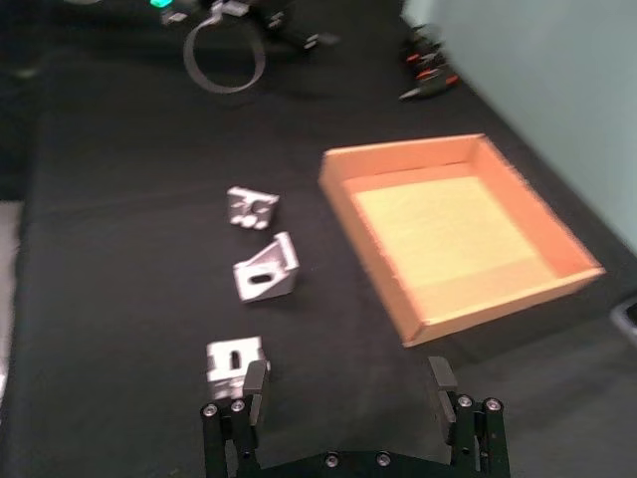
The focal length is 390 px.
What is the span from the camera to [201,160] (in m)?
0.406

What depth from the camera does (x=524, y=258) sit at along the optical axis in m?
0.407

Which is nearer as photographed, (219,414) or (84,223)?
(219,414)

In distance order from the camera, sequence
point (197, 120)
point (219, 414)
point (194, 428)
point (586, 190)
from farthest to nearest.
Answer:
1. point (586, 190)
2. point (197, 120)
3. point (194, 428)
4. point (219, 414)

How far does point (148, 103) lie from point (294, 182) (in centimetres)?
19.9

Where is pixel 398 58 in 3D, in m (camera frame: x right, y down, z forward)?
(0.131, -0.295, 0.634)

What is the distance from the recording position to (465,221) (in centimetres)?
42.5

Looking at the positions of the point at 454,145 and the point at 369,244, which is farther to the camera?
the point at 454,145

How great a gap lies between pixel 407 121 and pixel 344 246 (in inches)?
9.64

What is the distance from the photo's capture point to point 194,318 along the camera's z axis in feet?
0.990

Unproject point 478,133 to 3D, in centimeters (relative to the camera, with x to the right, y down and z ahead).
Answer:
(22.2, -14.6, 54.0)

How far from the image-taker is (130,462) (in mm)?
239

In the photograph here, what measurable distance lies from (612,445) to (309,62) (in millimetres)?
555

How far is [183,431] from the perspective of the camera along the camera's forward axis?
10.01 inches

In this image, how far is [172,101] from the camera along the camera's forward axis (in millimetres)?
457

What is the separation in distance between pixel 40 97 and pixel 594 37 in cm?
87.3

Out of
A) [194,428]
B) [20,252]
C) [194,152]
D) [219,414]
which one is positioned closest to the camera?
[219,414]

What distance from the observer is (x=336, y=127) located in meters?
0.485

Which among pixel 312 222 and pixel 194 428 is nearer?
pixel 194 428

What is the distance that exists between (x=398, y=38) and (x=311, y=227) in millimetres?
476

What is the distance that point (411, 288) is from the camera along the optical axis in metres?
0.357

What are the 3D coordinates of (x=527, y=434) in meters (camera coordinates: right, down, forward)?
(0.159, 0.148, 0.295)

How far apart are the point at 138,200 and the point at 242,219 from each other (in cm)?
9.8
